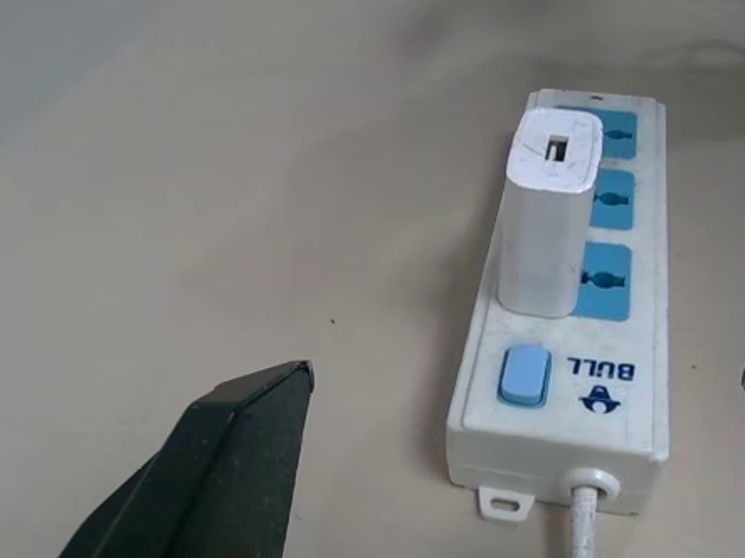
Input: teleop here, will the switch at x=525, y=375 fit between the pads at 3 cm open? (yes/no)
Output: Yes.
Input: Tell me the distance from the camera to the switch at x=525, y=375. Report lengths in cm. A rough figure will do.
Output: 18
